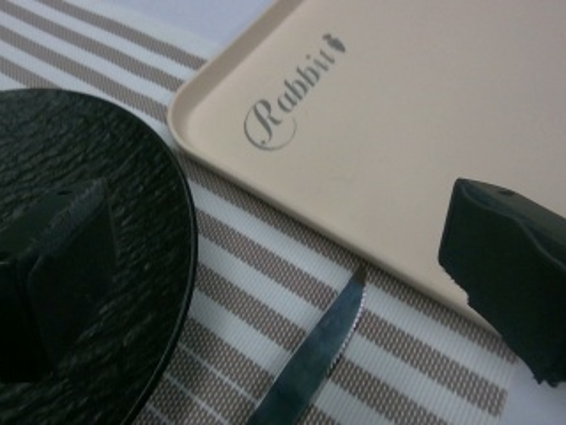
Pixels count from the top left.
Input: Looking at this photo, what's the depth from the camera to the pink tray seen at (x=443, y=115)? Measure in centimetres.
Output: About 22.1 centimetres.
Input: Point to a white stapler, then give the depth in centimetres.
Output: I'd need a view that shows the white stapler, and this one doesn't.
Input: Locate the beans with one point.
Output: This photo doesn't show any beans.
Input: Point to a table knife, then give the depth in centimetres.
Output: (x=315, y=353), 15.9 centimetres
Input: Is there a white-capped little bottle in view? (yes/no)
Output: no
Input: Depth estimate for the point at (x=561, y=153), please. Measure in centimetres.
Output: 20.8 centimetres, roughly.
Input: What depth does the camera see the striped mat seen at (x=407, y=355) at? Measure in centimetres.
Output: Close to 16.0 centimetres.
